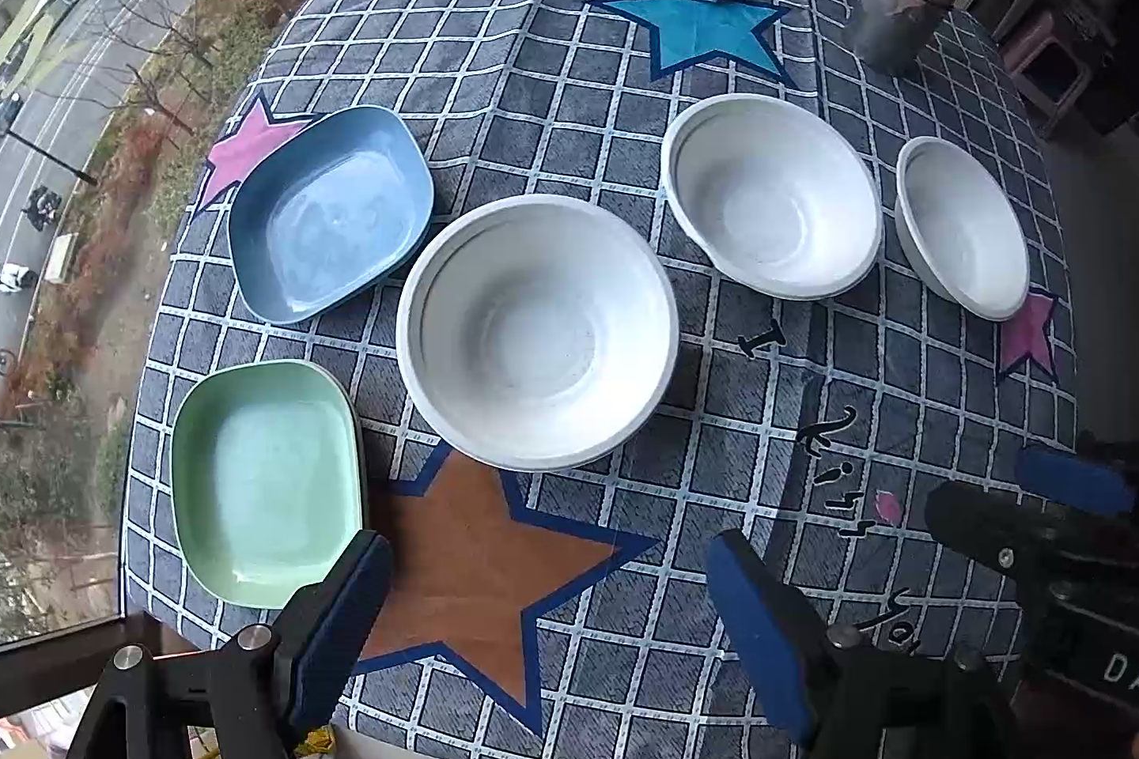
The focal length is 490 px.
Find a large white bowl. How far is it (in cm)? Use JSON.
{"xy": [535, 314], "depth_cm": 25.9}
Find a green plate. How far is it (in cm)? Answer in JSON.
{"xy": [267, 468], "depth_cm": 25.9}
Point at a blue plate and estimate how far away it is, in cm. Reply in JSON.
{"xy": [338, 207], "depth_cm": 27.8}
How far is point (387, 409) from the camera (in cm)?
26.3
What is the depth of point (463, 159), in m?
0.268
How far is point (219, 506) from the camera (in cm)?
25.6
